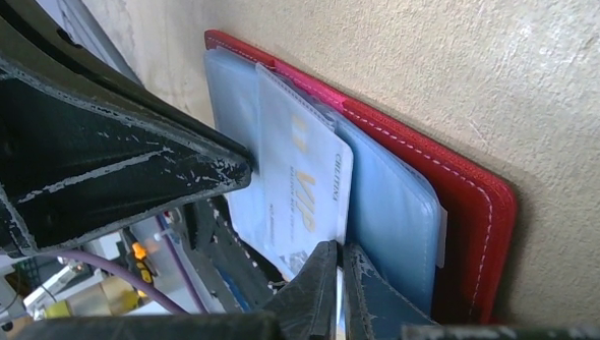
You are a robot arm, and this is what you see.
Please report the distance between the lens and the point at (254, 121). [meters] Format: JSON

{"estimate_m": 0.17}

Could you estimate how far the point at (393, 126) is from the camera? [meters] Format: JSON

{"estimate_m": 0.11}

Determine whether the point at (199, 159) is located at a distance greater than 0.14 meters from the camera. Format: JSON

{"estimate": true}

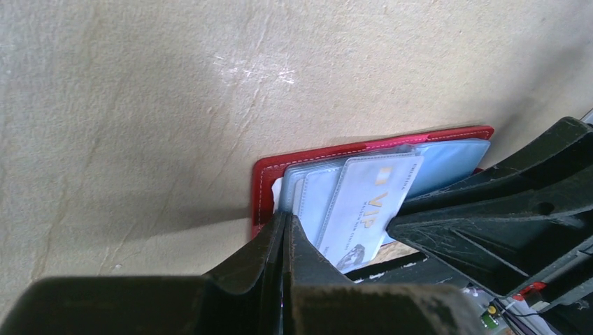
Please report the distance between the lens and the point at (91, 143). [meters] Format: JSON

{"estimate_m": 0.09}

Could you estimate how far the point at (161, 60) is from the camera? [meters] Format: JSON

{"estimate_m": 0.09}

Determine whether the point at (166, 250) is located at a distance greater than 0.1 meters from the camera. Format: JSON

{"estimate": true}

